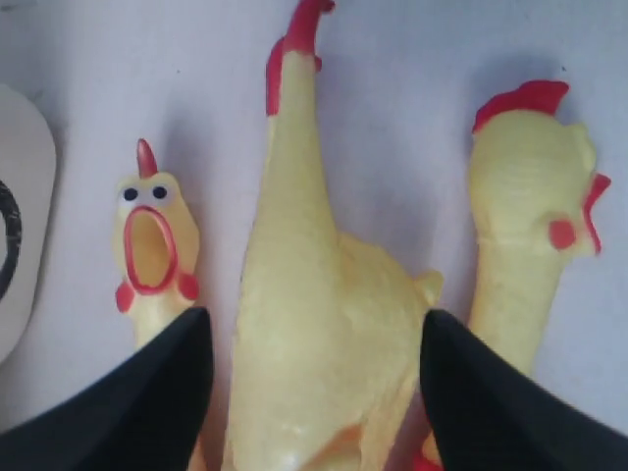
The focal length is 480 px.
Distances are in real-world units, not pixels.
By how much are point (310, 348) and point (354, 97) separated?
5.31 inches

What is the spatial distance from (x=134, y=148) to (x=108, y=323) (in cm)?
9.1

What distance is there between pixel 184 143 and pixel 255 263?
0.385 feet

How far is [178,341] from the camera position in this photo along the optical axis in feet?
0.313

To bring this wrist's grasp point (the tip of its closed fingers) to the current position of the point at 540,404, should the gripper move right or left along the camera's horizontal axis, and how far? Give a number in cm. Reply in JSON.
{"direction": "right", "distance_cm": 3.4}

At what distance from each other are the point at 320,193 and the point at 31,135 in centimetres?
16.1

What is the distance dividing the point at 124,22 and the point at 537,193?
22.8cm

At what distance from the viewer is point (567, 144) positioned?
18.9 cm

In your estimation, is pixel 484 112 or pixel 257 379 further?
pixel 484 112

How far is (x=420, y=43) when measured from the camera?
23.6cm

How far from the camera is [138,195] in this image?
0.651 ft

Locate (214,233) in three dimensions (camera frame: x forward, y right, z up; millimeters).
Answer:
(243, -50, -10)

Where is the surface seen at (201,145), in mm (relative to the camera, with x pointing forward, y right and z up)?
(250, -58, 35)

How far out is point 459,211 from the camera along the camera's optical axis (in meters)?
0.223

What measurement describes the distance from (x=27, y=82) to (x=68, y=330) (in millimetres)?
139

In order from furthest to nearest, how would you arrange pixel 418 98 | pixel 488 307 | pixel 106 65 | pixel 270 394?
pixel 106 65 > pixel 418 98 > pixel 488 307 > pixel 270 394

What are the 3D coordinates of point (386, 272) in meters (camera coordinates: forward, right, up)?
(0.165, 0.025, -0.020)

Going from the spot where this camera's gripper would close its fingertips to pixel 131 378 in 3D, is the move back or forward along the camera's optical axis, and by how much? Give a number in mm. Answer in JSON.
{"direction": "back", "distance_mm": 37}

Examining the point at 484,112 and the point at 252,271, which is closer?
the point at 252,271

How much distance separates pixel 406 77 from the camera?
0.771ft

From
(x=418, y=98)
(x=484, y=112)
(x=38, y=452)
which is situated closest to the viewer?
(x=38, y=452)

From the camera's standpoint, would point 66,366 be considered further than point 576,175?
Yes

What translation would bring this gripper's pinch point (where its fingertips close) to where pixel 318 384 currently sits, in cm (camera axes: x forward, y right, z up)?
(2.8, 0.0, -2.0)

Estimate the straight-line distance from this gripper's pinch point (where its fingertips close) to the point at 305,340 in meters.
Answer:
0.031

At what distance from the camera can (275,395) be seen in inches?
5.89

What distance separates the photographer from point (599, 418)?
0.663 feet

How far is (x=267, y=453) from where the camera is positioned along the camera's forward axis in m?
0.149
